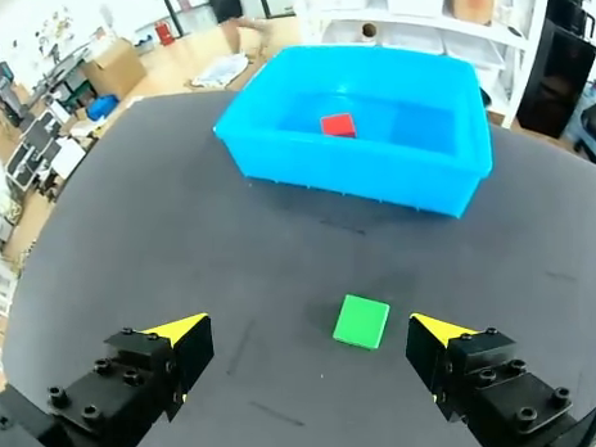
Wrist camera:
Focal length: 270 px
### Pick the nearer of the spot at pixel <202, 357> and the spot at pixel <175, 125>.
Weighing the spot at pixel <202, 357> against the spot at pixel <175, 125> for camera distance, the nearer is the spot at pixel <202, 357>.

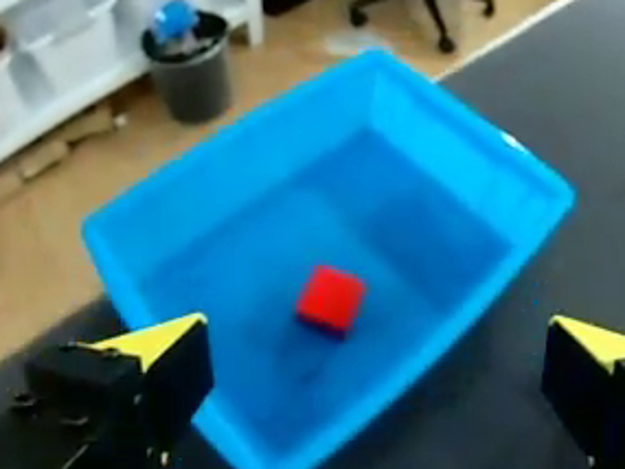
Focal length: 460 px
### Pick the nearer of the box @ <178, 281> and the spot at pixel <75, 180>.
Weighing the box @ <178, 281> against the spot at pixel <75, 180> for camera distance, the nearer is the box @ <178, 281>.

